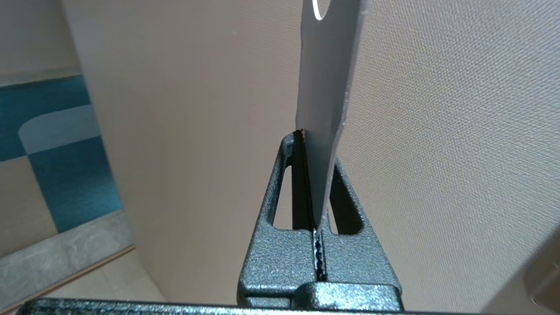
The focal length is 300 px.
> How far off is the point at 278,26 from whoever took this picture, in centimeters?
That's 22.9 cm.
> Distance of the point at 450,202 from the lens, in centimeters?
Looks like 18.1 cm.
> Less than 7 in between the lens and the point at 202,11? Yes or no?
no
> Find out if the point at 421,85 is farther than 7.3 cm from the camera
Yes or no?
yes
